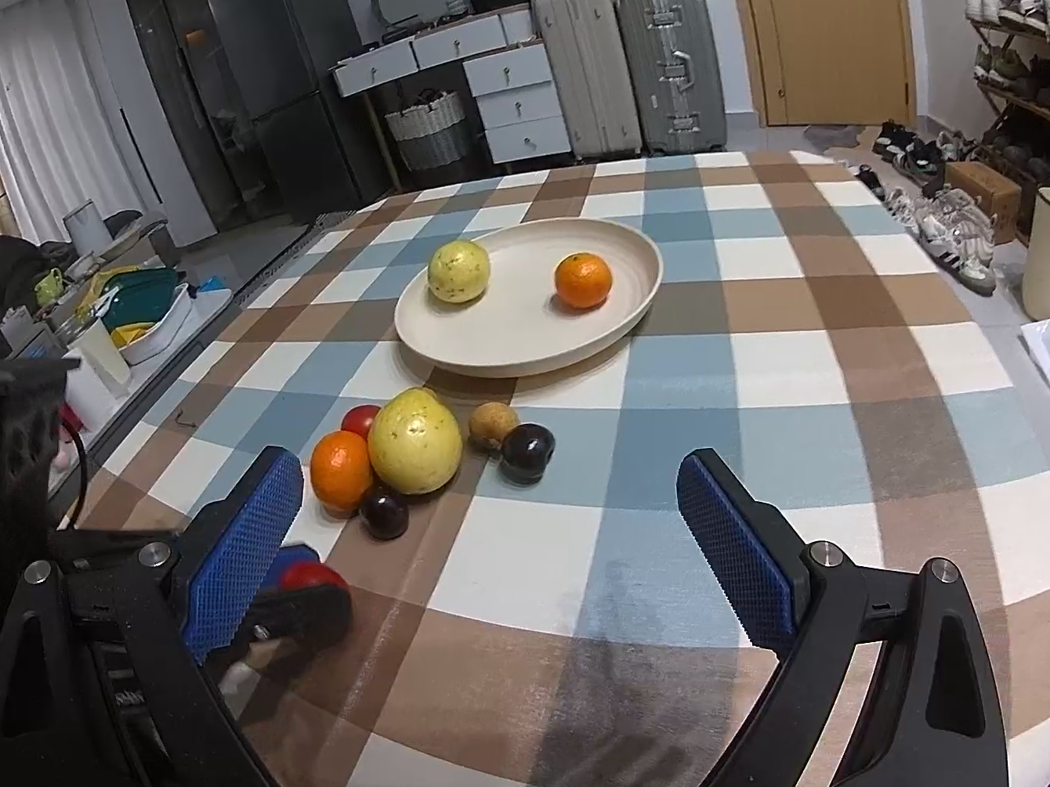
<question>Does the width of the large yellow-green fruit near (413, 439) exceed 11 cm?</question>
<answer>no</answer>
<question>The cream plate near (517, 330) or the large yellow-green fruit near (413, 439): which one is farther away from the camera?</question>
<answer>the cream plate</answer>
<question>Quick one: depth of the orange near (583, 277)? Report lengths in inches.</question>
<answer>roughly 12.6 in</answer>
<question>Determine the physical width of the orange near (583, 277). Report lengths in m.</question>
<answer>roughly 0.039 m</answer>
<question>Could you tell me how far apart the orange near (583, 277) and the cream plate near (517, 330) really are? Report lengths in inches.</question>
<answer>roughly 2.3 in</answer>
